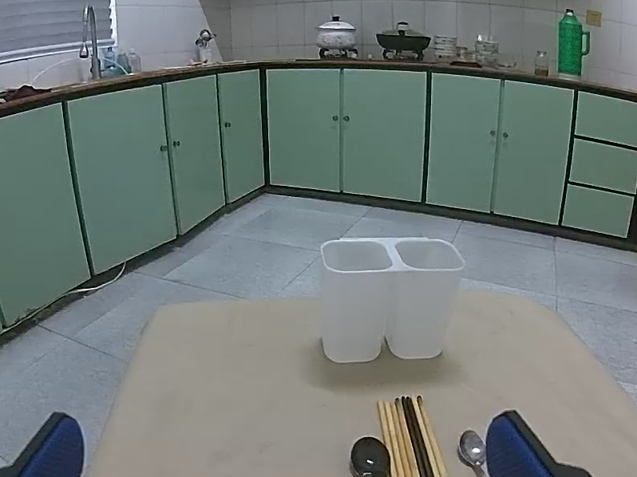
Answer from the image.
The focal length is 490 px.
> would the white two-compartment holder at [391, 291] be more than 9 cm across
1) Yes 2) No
1
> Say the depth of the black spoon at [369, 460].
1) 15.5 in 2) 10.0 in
1
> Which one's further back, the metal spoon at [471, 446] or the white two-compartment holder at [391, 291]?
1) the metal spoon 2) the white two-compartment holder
2
